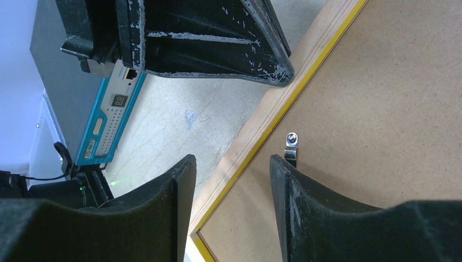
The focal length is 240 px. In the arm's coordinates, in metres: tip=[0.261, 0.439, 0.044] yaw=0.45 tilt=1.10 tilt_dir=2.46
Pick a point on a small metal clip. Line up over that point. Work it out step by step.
Small metal clip: pixel (292, 147)
Going straight down, the gripper lands at: (245, 158)
Error right in the image ≈ 0.031 m
Error up in the image ≈ 0.007 m
Image right, in the arm's axes = (cos(yaw), sin(yaw)) = (cos(0.45), sin(0.45)) = (0.900, 0.435)
Image up, in the arm's axes = (-sin(yaw), cos(yaw)) = (-0.435, 0.900)
Move = error right · image right + error up · image up = 0.031 · (0.900, 0.435) + 0.007 · (-0.435, 0.900) = (0.025, 0.020) m
Goal = tip + move = (0.261, 0.439) + (0.025, 0.020) = (0.286, 0.459) m
Distance to move = √(0.025² + 0.020²) = 0.032 m
Lined up already (within 0.02 m)? 0.032 ≥ 0.02, so no
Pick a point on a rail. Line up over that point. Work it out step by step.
Rail: pixel (272, 117)
Going straight down, the gripper lands at: (245, 158)
Error right in the image ≈ 0.022 m
Error up in the image ≈ 0.026 m
Image right, in the arm's axes = (cos(yaw), sin(yaw)) = (cos(0.45), sin(0.45)) = (0.900, 0.435)
Image up, in the arm's axes = (-sin(yaw), cos(yaw)) = (-0.435, 0.900)
Move = error right · image right + error up · image up = 0.022 · (0.900, 0.435) + 0.026 · (-0.435, 0.900) = (0.008, 0.033) m
Goal = tip + move = (0.261, 0.439) + (0.008, 0.033) = (0.269, 0.472) m
Distance to move = √(0.008² + 0.033²) = 0.034 m
Lined up already (within 0.02 m)? 0.034 ≥ 0.02, so no
